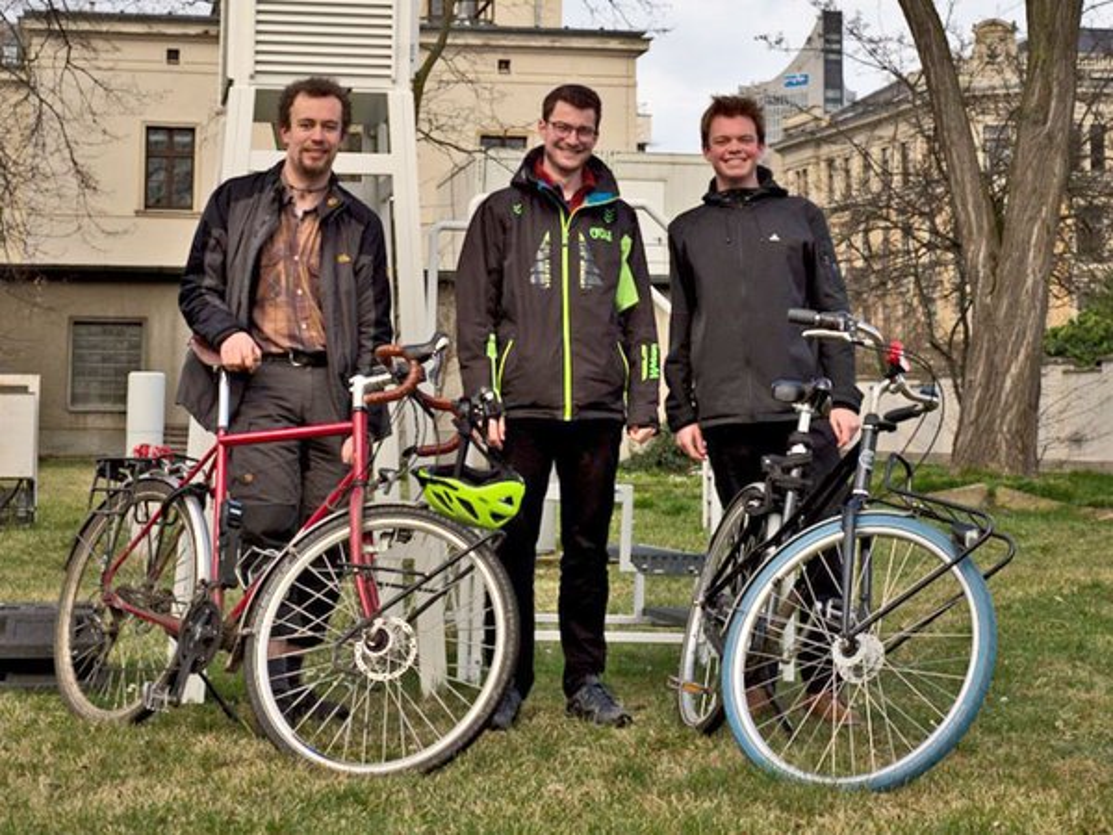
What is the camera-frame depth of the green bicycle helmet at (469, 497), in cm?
499.6
